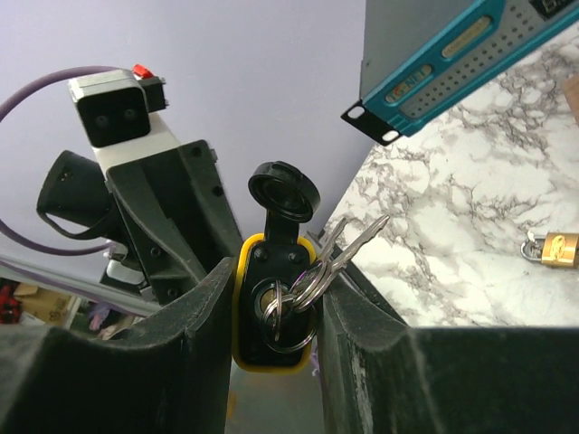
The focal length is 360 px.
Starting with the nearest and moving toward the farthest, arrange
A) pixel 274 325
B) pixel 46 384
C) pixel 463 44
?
pixel 46 384 → pixel 274 325 → pixel 463 44

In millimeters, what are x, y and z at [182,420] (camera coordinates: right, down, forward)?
(-22, 40, 70)

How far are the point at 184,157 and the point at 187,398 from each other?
0.192m

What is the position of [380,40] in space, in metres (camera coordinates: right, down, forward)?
(0.057, -0.116, 0.228)

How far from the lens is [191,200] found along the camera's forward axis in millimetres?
242

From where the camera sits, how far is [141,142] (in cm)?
24.4

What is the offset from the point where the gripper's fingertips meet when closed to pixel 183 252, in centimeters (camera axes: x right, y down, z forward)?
(-5.6, 0.0, 5.3)

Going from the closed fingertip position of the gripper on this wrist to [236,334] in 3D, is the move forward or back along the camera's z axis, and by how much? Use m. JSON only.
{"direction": "back", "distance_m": 0.025}

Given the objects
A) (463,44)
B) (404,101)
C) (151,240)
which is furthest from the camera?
(151,240)

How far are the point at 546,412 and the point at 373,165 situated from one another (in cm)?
73.5

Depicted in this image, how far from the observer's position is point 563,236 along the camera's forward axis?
371mm

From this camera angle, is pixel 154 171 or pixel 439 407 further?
pixel 154 171

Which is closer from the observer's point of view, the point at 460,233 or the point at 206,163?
the point at 206,163

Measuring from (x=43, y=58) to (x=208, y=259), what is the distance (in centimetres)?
57.9

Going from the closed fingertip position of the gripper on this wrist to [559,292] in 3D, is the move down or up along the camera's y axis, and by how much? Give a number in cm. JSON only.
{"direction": "down", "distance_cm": 5.6}

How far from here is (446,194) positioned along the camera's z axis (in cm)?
54.3

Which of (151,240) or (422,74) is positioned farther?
(151,240)

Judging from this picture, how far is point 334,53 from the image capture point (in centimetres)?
72.0

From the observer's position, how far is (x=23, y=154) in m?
0.625

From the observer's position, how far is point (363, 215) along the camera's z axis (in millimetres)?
703

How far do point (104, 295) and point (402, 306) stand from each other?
1.927 feet

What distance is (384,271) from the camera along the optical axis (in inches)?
23.35

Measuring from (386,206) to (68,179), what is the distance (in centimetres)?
51.4

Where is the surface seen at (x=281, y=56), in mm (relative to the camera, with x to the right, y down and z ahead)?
(-20, -319, 694)

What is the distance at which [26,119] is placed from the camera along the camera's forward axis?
1.997 ft

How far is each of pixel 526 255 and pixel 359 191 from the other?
37.8 cm

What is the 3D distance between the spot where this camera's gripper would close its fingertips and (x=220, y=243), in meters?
0.081
